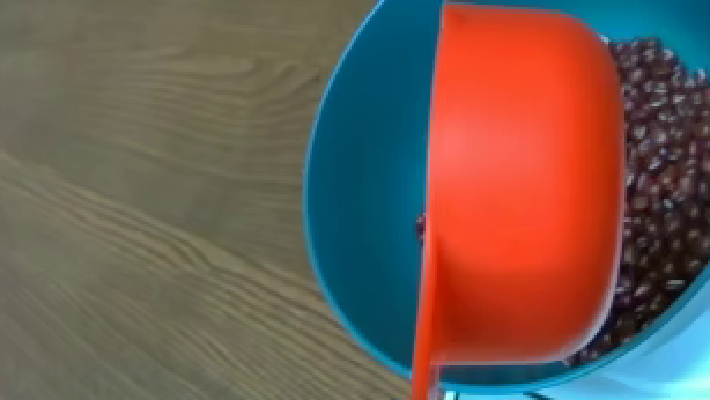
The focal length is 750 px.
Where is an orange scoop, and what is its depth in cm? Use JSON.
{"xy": [523, 223], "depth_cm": 10.6}
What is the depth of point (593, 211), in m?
0.11
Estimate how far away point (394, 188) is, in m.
0.30
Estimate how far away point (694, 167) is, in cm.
25.2
